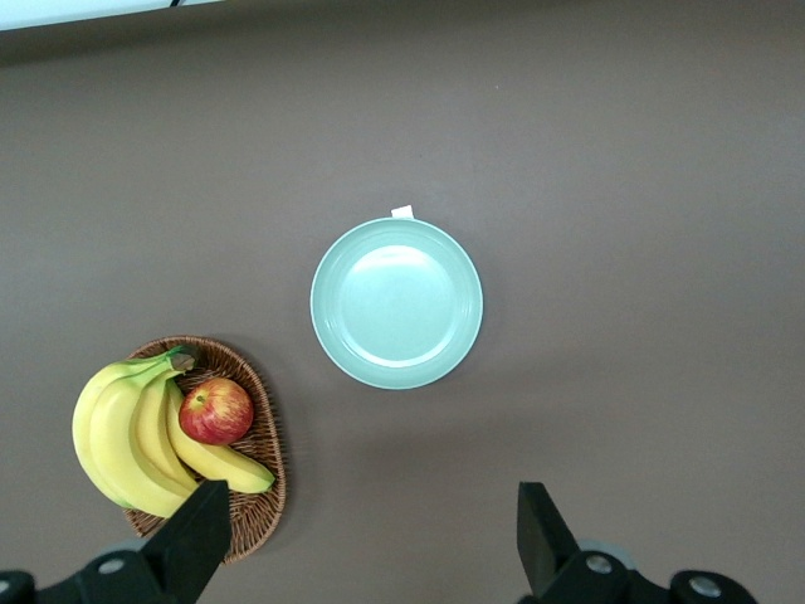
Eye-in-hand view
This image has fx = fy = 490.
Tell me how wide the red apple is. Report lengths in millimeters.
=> 74
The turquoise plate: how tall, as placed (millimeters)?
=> 21
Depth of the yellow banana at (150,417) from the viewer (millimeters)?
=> 522
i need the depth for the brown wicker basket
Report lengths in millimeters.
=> 591
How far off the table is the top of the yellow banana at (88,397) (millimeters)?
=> 108
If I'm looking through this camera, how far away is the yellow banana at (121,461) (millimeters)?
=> 498
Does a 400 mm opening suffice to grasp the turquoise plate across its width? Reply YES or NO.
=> YES
